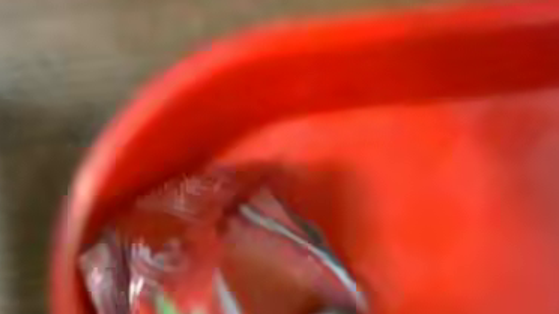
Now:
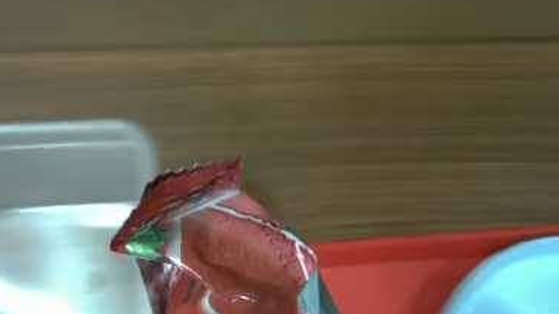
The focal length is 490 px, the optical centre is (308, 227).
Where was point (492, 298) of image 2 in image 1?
out of view
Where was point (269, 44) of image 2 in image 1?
out of view
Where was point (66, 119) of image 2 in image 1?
out of view
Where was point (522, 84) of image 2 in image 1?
out of view
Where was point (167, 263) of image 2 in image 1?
moved
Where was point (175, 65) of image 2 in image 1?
out of view
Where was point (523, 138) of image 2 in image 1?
out of view
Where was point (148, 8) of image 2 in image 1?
out of view
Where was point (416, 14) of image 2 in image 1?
out of view
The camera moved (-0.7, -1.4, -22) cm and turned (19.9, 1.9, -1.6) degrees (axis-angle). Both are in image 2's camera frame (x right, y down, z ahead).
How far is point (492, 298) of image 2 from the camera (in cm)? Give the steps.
Match in image 1: out of view, so can't triangulate
Depth by eye ~ 30.5 cm
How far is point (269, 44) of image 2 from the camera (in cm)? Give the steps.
Match in image 1: out of view, so can't triangulate
Depth by eye ~ 35.7 cm
